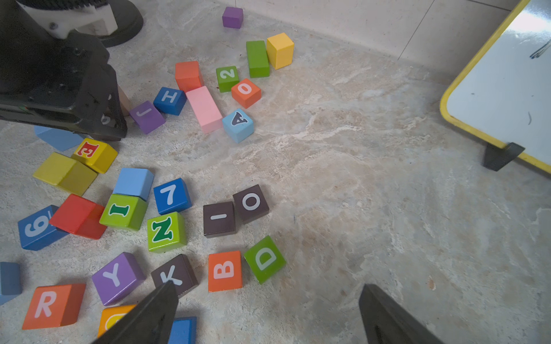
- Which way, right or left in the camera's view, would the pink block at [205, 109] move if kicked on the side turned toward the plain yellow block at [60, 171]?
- Right
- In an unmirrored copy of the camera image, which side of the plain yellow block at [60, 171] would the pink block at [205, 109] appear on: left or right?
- Right
